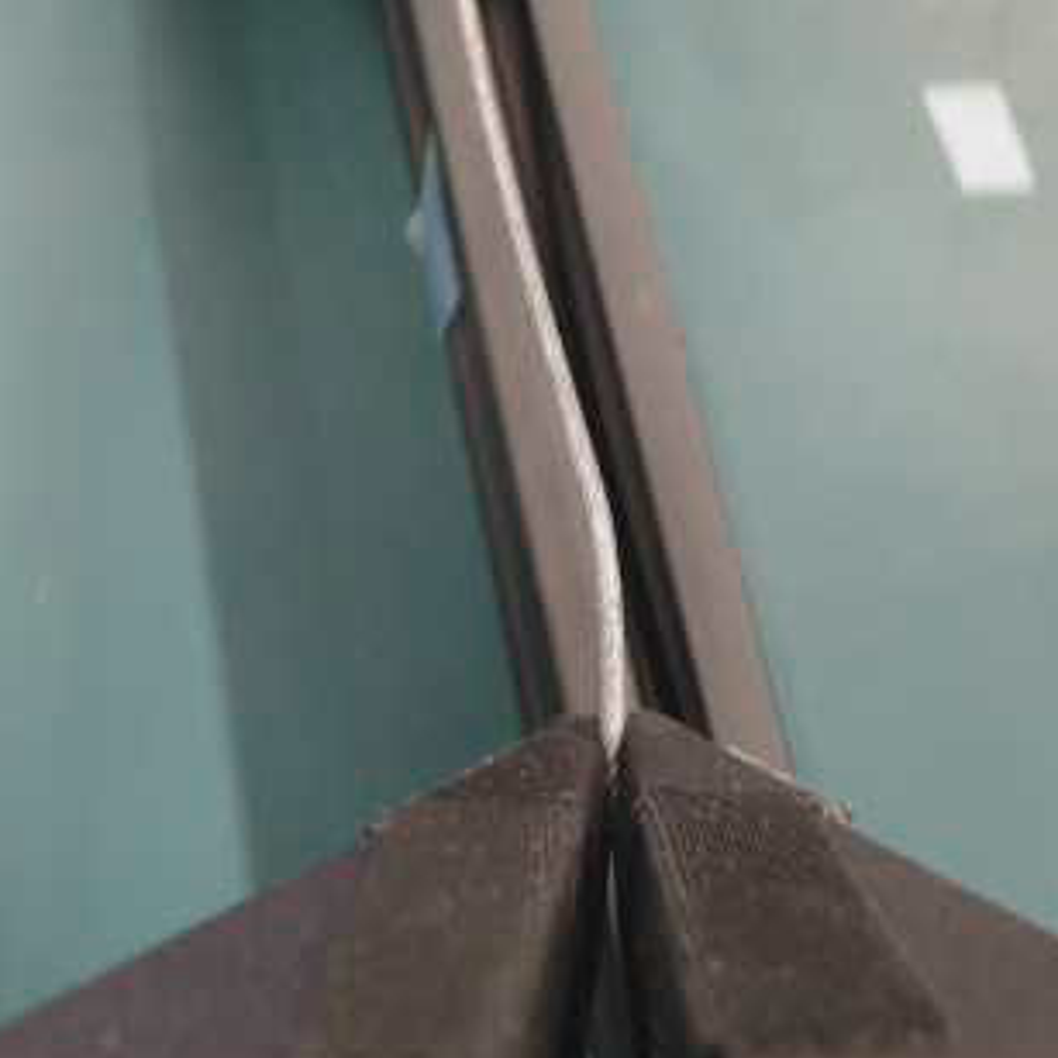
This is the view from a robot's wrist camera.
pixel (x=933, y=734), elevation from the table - 0.000 m
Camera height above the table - 0.208 m
